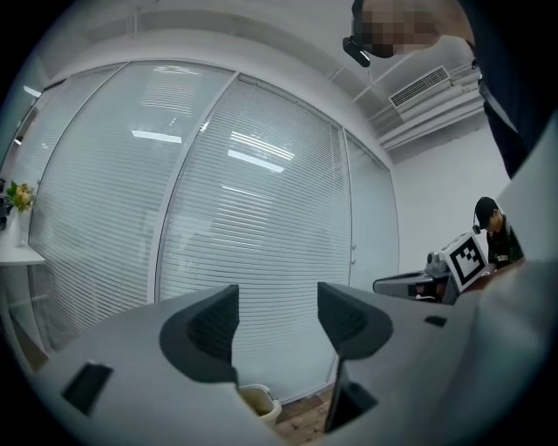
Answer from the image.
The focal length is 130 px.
Q: Can you tell how much farther the camera is from the surface at (340, 218) than from the surface at (267, 215)?
A: The surface at (340, 218) is 19.1 cm farther back.
Q: Can you tell how much farther the camera is from the surface at (263, 140) than from the surface at (249, 307)?
A: The surface at (263, 140) is 12.7 cm farther back.
Q: Report the depth value at the surface at (261, 258).
A: That's 47.3 cm.
